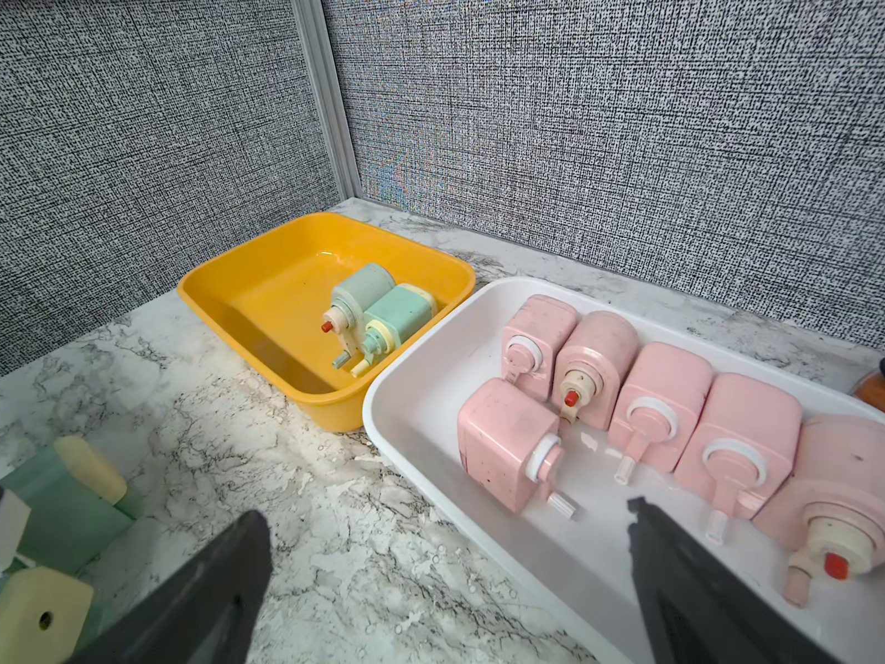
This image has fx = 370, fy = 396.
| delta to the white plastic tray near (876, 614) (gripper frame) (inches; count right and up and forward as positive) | +10.1, -6.2, +2.6 |
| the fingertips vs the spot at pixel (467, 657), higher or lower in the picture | higher |
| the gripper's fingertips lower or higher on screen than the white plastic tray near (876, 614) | higher |
